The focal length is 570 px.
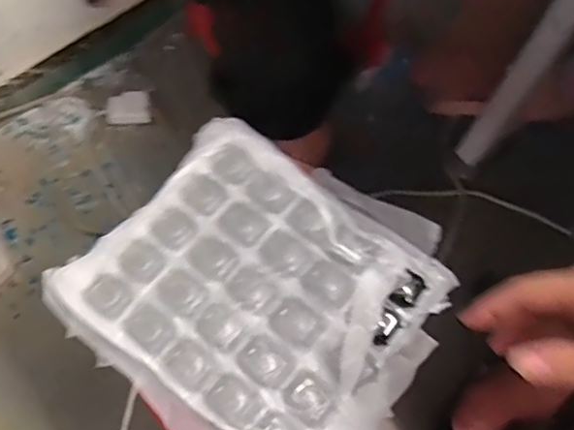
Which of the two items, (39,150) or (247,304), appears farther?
(39,150)

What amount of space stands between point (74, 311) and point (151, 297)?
0.259 feet

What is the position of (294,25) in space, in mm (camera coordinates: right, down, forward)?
(8, -300, 947)

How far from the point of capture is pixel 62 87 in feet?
3.763

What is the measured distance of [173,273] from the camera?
0.563 m

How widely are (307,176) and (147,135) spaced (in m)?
0.622

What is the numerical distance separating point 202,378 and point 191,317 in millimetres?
60

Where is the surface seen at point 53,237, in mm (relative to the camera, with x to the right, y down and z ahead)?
(-445, 43, 1047)

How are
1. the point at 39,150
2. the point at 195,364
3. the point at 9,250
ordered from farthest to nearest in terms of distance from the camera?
the point at 39,150
the point at 9,250
the point at 195,364

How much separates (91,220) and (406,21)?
66.4 cm

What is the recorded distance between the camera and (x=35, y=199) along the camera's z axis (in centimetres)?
106.6

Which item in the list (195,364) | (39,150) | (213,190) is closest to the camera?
(195,364)

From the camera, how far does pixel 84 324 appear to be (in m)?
0.541

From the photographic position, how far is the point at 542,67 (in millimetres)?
928

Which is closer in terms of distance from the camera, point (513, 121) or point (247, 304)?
point (247, 304)

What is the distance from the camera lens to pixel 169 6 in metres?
1.159

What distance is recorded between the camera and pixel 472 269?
41.35 inches

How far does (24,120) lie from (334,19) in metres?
0.643

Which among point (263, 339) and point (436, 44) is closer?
point (263, 339)

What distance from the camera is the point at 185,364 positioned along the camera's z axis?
531mm

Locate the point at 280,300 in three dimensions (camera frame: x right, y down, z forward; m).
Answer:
(-0.007, 0.085, 0.562)

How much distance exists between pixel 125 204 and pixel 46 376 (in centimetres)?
35.2

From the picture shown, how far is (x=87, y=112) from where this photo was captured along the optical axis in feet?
3.748
